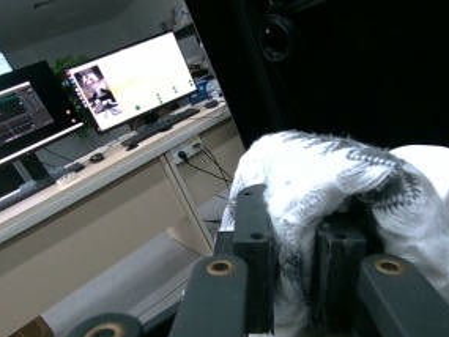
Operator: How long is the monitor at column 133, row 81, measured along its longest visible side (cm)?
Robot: roughly 58.8 cm
